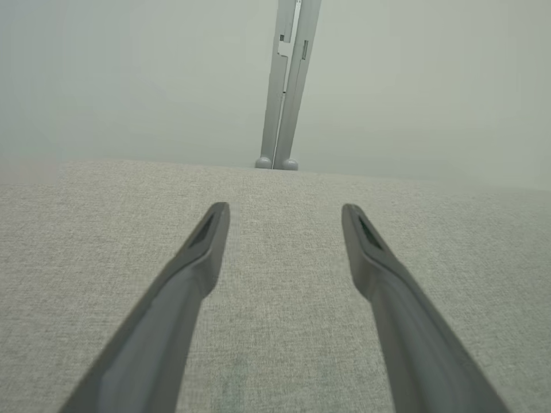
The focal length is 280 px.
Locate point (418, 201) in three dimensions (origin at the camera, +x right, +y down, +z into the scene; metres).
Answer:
(0.178, -0.007, 0.345)

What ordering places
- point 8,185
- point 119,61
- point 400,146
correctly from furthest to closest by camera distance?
point 400,146 → point 119,61 → point 8,185

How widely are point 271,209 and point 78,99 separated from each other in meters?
0.529

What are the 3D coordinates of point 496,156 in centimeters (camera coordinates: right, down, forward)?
(60.9, -13.8, 74.6)

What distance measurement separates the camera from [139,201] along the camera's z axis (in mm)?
264

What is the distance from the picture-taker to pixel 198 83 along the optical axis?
1.838 feet

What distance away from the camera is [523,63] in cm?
60.4

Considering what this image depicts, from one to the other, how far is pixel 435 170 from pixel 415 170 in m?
0.060

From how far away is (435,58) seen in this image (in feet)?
1.900

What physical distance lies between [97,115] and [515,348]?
0.723 metres

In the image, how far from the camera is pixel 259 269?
0.701 ft

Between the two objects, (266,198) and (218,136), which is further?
(218,136)

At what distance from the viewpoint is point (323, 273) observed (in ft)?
0.721

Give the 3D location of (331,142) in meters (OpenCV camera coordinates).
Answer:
(0.135, -0.156, 0.670)

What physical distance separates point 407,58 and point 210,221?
0.651m

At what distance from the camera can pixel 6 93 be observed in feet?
1.723

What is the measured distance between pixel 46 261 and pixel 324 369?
20.1 centimetres

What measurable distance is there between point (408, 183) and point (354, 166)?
0.330 meters

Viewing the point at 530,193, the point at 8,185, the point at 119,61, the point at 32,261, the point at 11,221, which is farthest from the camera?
the point at 119,61

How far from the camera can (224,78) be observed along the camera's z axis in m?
0.561

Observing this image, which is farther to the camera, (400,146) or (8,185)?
(400,146)

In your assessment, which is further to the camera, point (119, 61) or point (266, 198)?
point (119, 61)

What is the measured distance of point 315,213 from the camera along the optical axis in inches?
11.25
